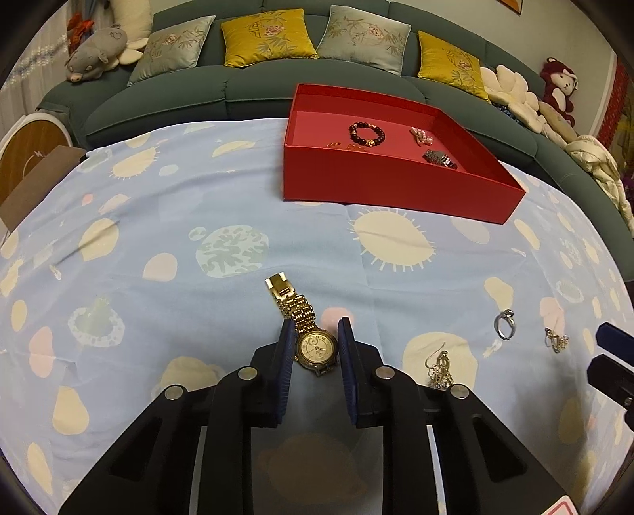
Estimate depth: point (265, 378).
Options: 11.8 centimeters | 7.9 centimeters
7.9 centimeters
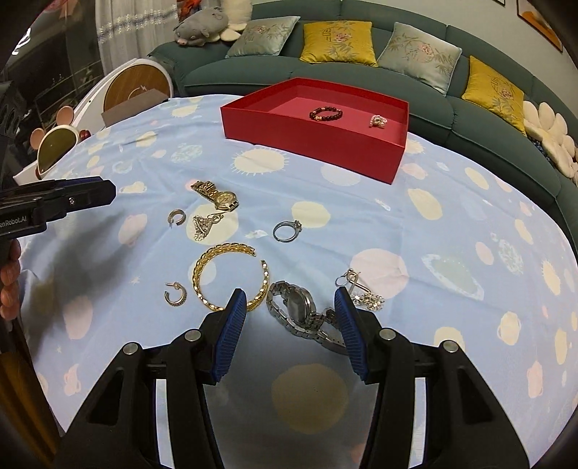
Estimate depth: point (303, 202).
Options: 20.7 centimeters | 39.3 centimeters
20.7 centimeters
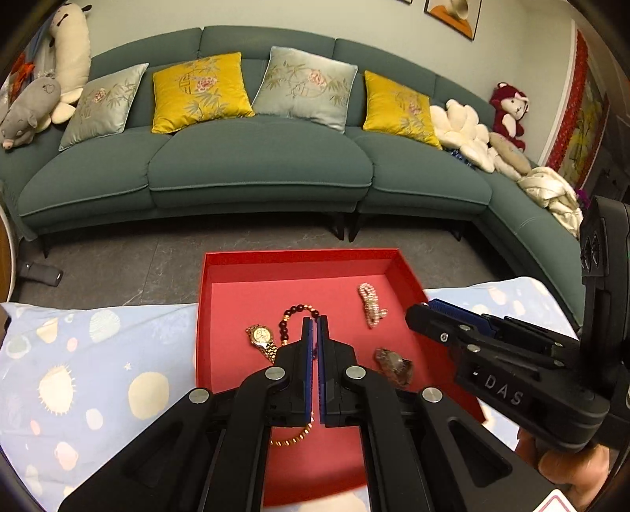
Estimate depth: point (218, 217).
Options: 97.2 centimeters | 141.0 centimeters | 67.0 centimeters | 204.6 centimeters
97.2 centimeters
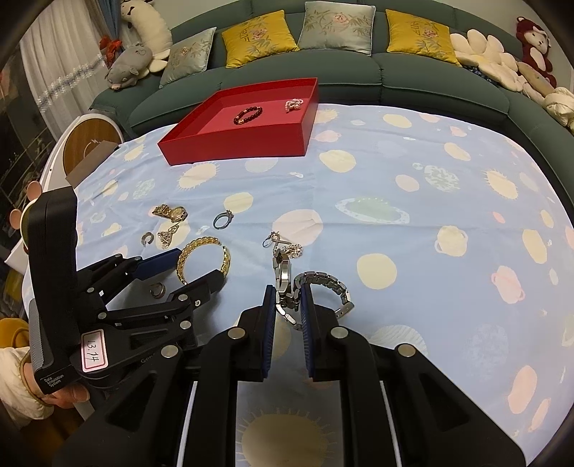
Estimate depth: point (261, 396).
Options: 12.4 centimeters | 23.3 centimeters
12.4 centimeters
